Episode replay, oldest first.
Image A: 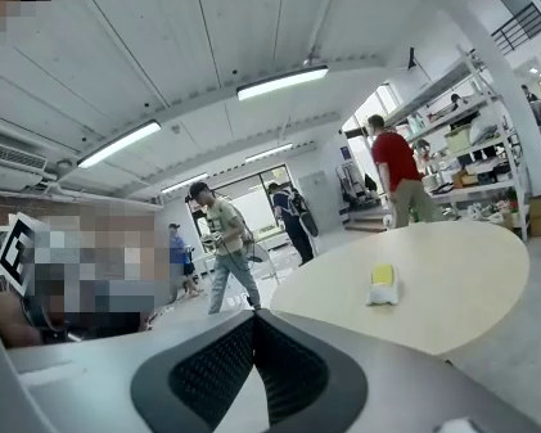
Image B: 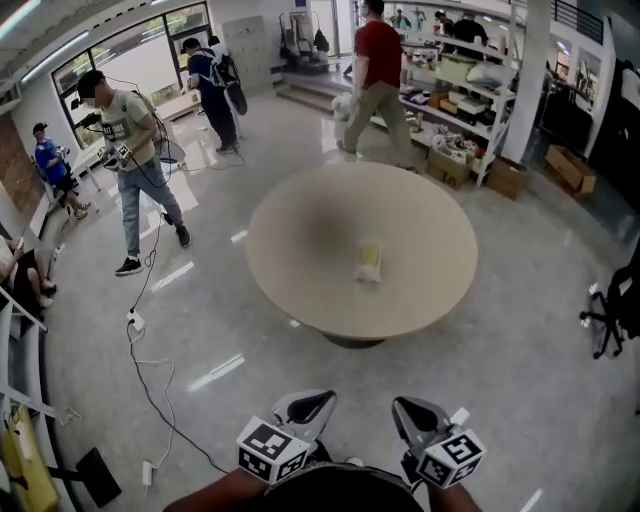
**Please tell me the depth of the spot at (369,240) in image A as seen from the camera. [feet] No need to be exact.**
Approx. 4 ft.

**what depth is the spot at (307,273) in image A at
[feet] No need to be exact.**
Approx. 3 ft.

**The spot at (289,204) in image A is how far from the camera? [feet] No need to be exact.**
Approx. 11 ft.

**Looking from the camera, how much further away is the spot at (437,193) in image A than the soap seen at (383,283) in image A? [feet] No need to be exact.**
Approx. 5 ft.

